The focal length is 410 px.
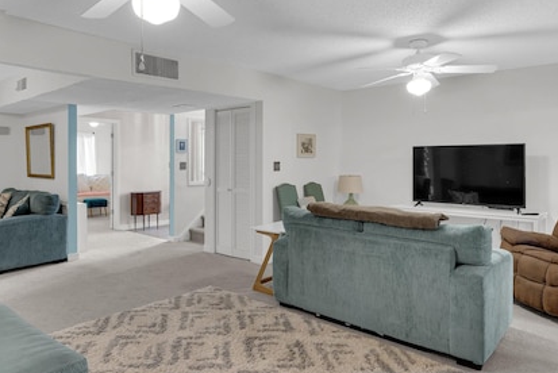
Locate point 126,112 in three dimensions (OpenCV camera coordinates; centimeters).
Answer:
(-301, -145, 779)

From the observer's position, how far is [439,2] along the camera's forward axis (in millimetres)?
3005

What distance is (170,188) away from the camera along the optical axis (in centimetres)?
664

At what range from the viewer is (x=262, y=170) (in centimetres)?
525

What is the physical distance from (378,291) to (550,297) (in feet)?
5.07

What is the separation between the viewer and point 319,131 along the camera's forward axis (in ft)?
20.2

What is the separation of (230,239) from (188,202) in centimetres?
144

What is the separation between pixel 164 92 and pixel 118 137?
3.55 metres

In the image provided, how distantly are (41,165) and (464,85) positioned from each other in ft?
19.2

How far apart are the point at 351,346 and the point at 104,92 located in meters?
3.53

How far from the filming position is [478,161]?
5.24 meters

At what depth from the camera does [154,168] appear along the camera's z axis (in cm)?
829

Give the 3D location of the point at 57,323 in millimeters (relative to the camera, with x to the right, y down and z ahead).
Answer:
(-1782, 1097, 3211)

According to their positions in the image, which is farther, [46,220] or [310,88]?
[310,88]

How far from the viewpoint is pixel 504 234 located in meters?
4.17

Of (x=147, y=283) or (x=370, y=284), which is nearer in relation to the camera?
(x=370, y=284)

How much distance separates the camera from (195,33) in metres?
3.53

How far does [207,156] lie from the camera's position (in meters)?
5.86

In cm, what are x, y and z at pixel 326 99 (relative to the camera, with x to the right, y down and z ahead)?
(68, -132, 626)

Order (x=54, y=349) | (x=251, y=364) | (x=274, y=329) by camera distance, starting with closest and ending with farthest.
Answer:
(x=54, y=349)
(x=251, y=364)
(x=274, y=329)

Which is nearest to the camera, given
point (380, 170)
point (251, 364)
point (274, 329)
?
point (251, 364)

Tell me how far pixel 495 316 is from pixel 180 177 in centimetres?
497
